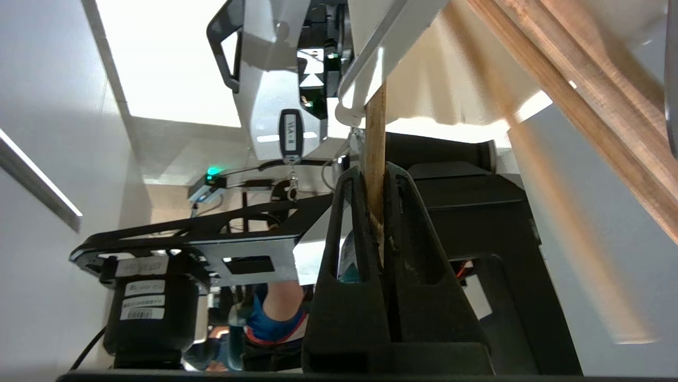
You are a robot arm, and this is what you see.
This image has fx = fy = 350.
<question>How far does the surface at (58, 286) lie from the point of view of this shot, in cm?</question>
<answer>55.3 cm</answer>
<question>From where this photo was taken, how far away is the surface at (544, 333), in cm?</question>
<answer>30.6 cm</answer>
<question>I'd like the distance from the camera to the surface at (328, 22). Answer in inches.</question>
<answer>22.1 in</answer>
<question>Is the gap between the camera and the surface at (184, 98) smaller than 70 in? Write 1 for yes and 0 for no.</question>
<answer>1</answer>
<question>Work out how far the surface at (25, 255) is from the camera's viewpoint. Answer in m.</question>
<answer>0.454 m</answer>
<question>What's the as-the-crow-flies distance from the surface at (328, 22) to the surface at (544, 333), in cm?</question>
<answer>52.1 cm</answer>
